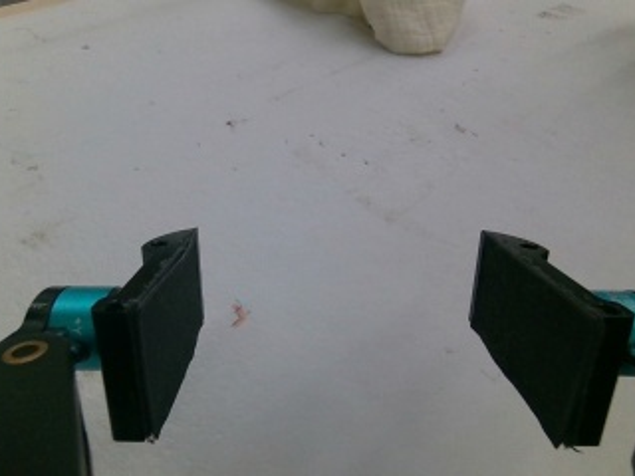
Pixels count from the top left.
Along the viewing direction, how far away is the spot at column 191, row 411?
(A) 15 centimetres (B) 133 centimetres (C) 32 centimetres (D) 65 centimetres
A
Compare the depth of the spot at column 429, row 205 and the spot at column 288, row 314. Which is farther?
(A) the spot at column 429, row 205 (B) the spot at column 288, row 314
A
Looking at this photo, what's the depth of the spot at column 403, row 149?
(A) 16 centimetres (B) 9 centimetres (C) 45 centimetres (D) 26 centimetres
D
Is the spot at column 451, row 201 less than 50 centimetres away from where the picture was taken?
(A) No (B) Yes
B
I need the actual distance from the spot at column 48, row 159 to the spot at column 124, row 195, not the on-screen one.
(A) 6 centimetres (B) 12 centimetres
A
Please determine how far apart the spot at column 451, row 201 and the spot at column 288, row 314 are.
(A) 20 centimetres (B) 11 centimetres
B
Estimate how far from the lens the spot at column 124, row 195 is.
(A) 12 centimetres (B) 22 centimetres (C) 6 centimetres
B
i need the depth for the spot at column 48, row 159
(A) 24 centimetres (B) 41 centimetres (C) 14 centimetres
A
